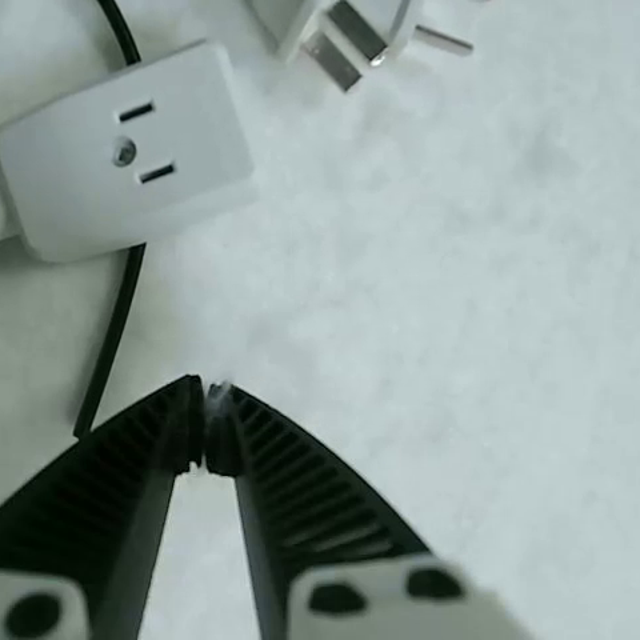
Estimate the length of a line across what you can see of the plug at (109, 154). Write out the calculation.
Physical size ~ 2.8 cm
Edges: (86, 89), (141, 241)
Size in pixels = sqrt((141 - 86)**2 + (241 - 89)**2) = 162 px
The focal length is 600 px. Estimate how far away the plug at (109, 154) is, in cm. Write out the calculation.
Distance from the camera = focal length * physical size / size in pixels = 600 * 2.8 / 162 = 10.4 cm
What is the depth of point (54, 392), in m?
0.134
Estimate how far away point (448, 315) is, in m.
0.152
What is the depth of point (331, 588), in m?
0.075
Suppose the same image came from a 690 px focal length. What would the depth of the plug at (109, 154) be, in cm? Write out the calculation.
Distance from the camera = focal length * physical size / size in pixels = 690 * 2.8 / 162 = 11.9 cm
